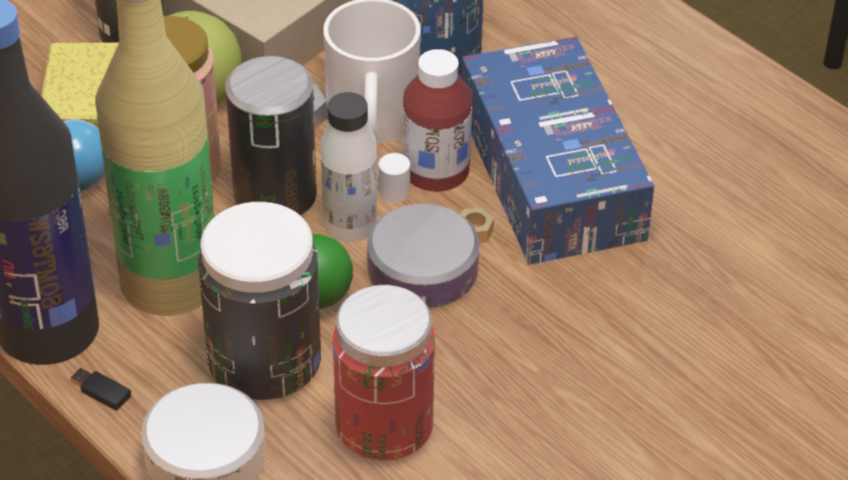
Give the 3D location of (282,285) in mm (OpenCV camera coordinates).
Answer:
(-97, 31, 1438)

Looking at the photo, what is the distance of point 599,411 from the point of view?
1.515 meters

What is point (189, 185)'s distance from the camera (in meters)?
1.493

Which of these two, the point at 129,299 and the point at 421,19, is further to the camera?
the point at 421,19

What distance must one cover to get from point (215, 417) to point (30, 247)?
17.4cm

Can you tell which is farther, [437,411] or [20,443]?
[20,443]

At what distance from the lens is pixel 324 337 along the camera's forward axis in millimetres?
1562

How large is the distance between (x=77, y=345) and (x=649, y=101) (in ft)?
1.726

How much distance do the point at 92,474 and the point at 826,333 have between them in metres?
1.269

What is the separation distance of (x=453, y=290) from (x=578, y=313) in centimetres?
9.6

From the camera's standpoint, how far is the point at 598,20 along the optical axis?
5.980 ft

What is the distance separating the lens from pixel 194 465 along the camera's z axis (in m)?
1.433

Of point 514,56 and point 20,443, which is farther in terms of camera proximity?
point 20,443

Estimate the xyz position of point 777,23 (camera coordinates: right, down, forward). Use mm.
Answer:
(542, -332, 3219)

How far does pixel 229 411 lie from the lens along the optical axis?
1.466 metres

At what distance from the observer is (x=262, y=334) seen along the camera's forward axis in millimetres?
1461

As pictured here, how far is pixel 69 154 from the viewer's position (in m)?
1.430
